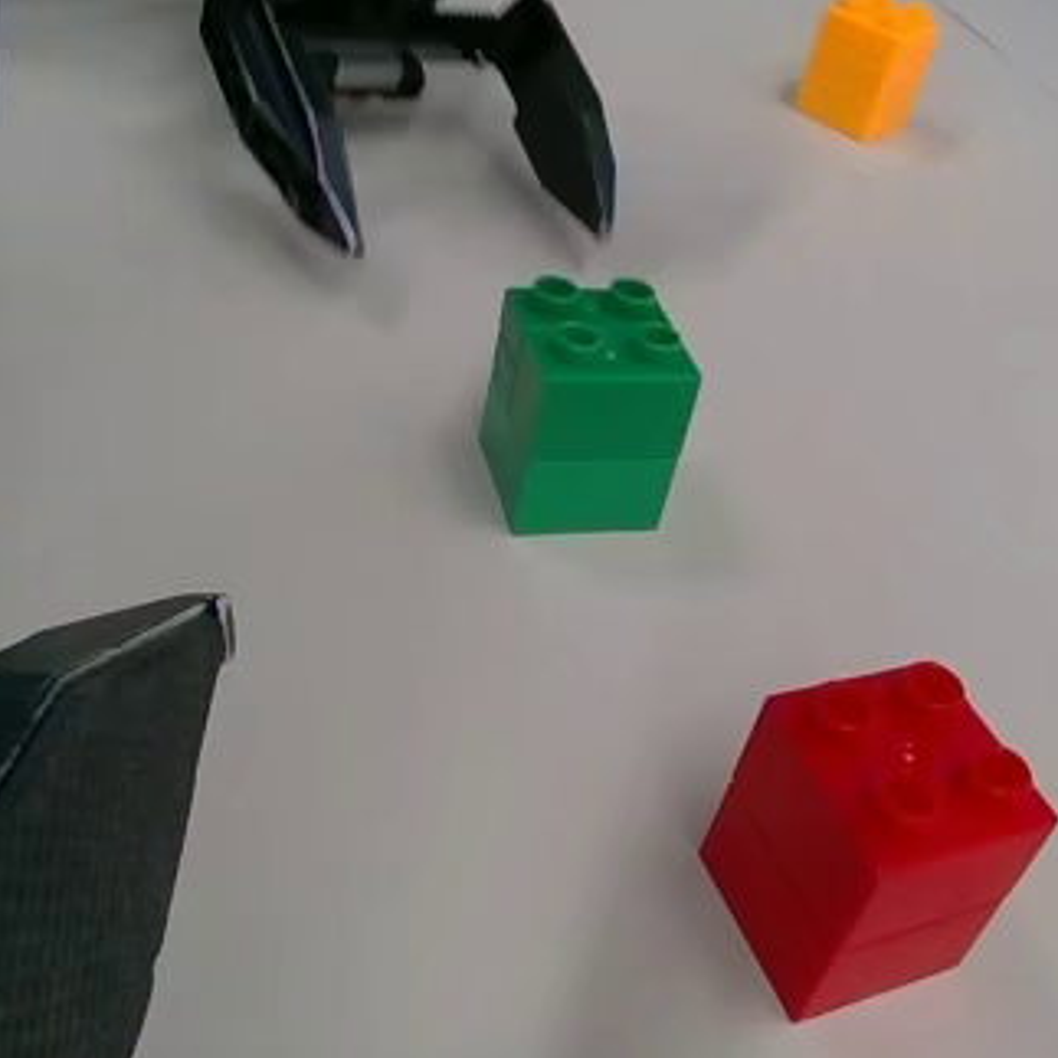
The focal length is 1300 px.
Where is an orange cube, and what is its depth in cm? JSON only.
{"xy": [876, 40], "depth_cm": 41.7}
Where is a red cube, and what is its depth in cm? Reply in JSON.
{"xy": [876, 827], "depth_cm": 16.4}
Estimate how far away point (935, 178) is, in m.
0.431
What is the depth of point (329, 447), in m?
0.262
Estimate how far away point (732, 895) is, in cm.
19.4
